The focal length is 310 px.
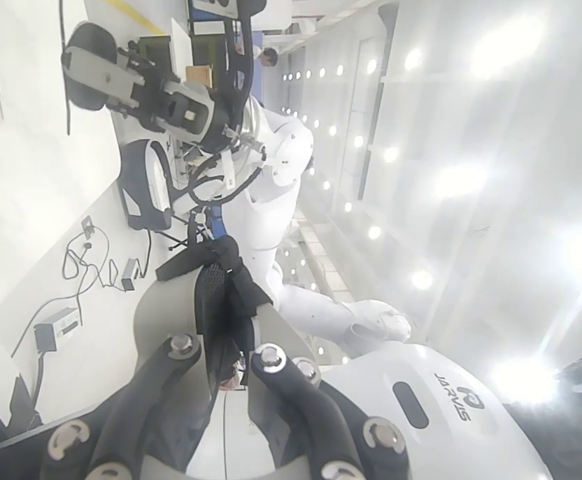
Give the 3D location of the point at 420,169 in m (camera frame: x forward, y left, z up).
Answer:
(5.585, -1.946, 1.040)

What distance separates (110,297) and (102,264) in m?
0.256

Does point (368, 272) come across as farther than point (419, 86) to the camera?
Yes

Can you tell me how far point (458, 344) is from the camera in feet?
16.605

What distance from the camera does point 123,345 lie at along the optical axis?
7.028 feet

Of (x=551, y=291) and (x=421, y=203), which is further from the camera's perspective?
(x=421, y=203)

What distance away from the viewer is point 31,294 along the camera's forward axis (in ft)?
3.891

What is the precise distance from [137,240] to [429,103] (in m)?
4.878

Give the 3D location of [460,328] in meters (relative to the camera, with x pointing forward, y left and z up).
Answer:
(5.036, -2.425, -1.364)

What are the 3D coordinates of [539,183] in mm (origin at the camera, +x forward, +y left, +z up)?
(4385, -2815, 592)

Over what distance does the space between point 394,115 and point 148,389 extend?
21.393 ft

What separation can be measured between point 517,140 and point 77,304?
16.876 feet

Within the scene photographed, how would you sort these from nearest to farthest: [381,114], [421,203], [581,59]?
1. [581,59]
2. [421,203]
3. [381,114]

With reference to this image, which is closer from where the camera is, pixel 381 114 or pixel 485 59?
pixel 485 59

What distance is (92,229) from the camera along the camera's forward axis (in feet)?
5.905

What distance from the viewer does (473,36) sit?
5024mm

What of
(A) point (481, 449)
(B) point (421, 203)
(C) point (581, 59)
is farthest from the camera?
(B) point (421, 203)

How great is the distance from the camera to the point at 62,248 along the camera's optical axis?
4.779 ft

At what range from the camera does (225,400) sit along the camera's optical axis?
467 millimetres

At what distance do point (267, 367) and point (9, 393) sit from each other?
89.9 centimetres

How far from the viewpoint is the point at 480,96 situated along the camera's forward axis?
4928 mm

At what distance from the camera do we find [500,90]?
15.578 ft

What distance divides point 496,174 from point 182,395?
5388 mm
